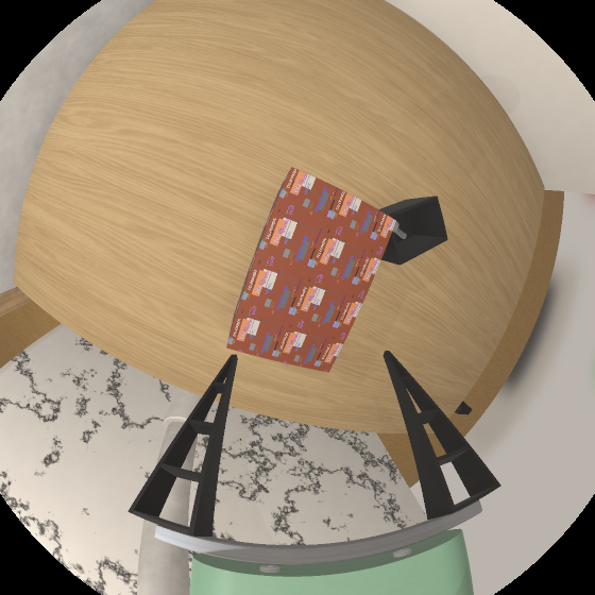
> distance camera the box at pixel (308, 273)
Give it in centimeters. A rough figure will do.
22 centimeters.
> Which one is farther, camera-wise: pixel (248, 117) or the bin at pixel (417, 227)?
The bin at pixel (417, 227).
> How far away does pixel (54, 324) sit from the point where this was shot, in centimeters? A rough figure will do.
101 centimeters.
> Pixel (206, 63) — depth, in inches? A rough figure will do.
7 inches.
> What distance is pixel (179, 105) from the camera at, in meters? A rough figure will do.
0.21 meters.
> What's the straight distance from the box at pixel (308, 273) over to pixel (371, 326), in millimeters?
206 millimeters.
